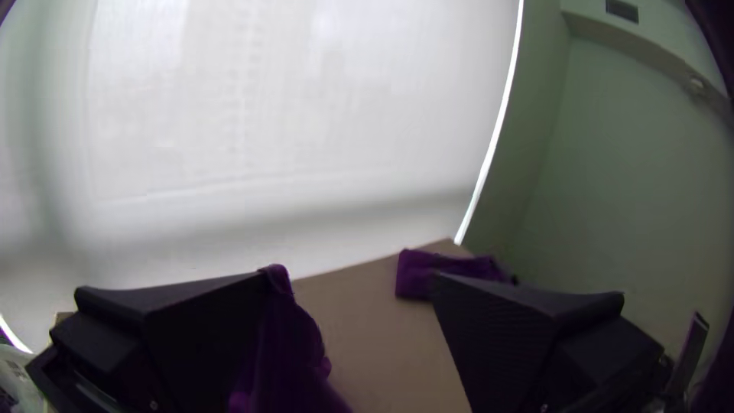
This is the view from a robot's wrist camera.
Along the camera's viewing axis, the spot at pixel (316, 235) is 69.6 cm out.
Seen from the camera, the spot at pixel (460, 160) lies at a depth of 88.6 cm.
The depth at the spot at pixel (442, 253) is 80.0 cm.
Between the spot at pixel (316, 227) and the spot at pixel (316, 235), the distance is 2.5 cm.
The spot at pixel (316, 227) appears at a camera distance of 68.3 cm.
The direct distance between the spot at pixel (442, 253) and the spot at pixel (460, 160) works out to 34.6 cm.
Of the spot at pixel (342, 229) and the spot at pixel (481, 144), the camera is closer to the spot at pixel (342, 229).
Seen from the camera, the spot at pixel (538, 231) lies at a depth of 152.5 cm.
